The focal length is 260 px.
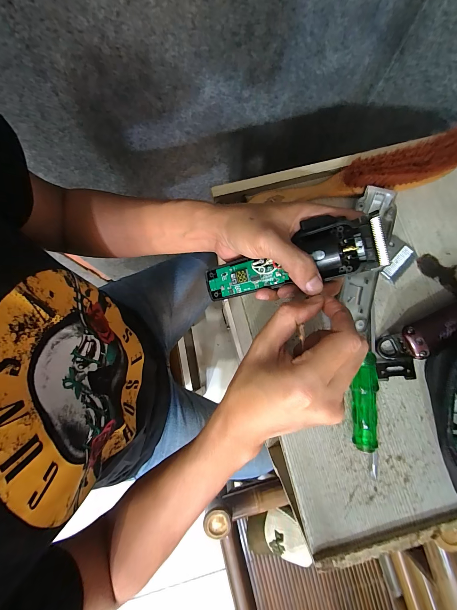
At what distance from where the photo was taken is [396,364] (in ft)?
0.898

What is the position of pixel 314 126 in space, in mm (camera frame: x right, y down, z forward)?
(175, -364, 536)

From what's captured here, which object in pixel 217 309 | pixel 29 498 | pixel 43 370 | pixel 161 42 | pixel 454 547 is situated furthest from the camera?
pixel 217 309

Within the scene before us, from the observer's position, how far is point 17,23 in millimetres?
286

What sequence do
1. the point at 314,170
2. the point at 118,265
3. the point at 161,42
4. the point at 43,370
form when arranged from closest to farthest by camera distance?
the point at 43,370 → the point at 314,170 → the point at 161,42 → the point at 118,265

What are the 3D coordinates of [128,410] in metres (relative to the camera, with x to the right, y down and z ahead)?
(-0.143, 0.150, 0.374)

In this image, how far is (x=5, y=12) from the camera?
275 mm

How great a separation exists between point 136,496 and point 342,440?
232 mm

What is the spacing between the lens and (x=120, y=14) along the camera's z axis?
12.01 inches

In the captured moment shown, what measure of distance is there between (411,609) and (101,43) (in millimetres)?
1204

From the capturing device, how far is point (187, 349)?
1.009 meters

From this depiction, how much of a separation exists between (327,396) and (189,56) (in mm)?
465

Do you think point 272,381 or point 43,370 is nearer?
point 272,381

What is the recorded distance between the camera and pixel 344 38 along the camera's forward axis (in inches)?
16.11

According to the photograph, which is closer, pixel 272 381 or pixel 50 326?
pixel 272 381

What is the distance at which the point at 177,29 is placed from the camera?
1.085 feet

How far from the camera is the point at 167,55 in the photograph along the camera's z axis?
35.6 centimetres

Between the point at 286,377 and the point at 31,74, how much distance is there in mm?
473

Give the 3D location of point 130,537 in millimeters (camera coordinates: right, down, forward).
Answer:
(-101, 240, 271)

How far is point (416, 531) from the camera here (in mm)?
238

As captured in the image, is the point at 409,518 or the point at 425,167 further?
the point at 425,167

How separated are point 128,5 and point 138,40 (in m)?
0.035

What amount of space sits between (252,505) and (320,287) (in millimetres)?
669
